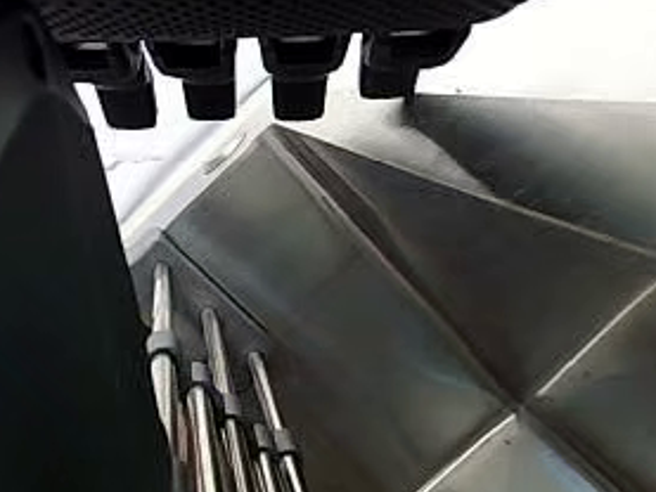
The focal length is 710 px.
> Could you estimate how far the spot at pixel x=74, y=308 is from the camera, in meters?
Somewhere near 0.059 m.
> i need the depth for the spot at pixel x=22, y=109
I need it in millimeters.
About 54 mm from the camera.
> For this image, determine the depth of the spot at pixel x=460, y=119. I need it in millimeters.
179 mm or so.
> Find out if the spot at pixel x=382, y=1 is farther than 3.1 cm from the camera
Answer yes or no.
yes
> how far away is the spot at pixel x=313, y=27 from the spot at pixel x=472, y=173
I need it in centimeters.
I get 11.2 cm.
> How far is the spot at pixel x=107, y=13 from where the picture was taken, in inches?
Approximately 2.8 in.
